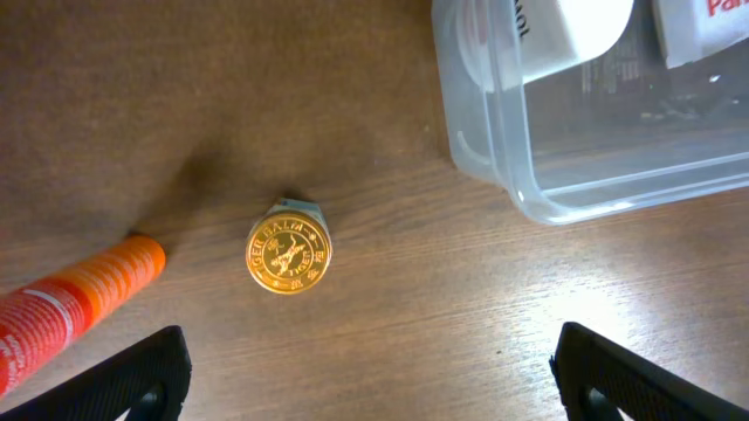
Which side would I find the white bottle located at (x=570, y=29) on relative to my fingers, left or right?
right
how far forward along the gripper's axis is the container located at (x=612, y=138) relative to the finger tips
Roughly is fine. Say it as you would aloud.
seven inches
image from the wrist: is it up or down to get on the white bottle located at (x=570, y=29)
up
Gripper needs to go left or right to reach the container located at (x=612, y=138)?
right
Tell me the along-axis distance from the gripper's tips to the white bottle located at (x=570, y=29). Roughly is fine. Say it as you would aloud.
three inches
